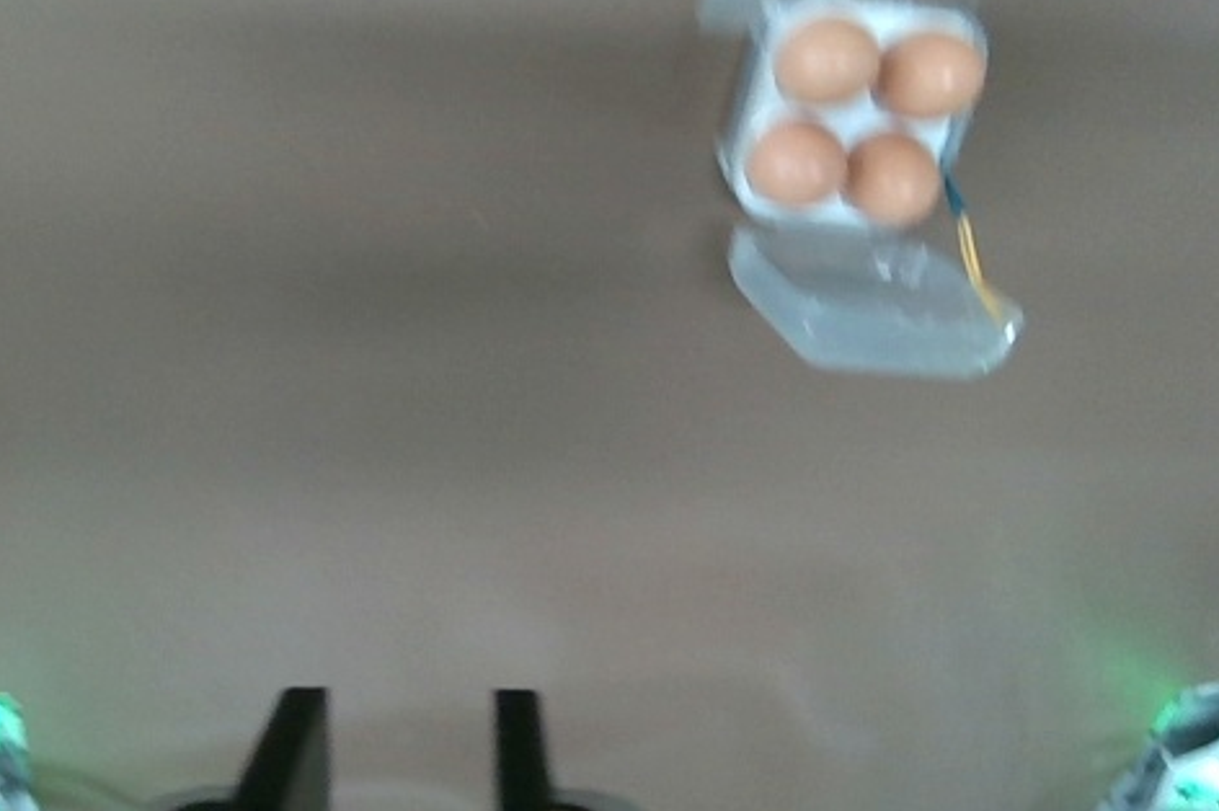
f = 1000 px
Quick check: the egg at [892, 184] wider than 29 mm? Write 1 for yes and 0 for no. 1
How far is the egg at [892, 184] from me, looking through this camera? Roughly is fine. ~452 mm
